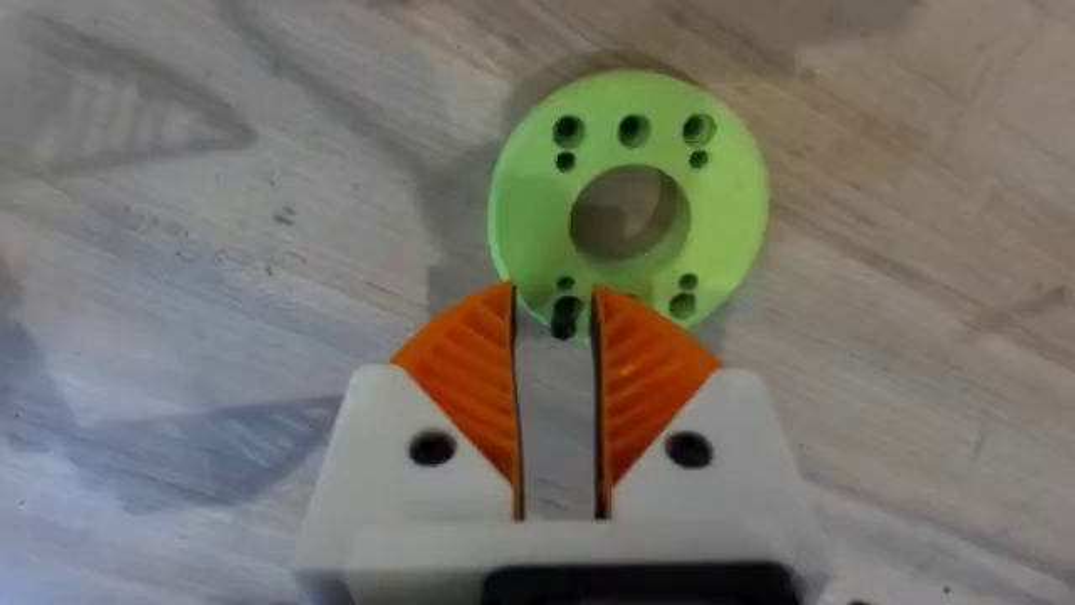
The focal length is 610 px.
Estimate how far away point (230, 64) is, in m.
0.19
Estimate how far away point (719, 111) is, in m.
0.18
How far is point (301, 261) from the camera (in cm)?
21.6
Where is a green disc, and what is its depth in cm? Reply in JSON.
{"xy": [629, 118], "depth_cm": 18.7}
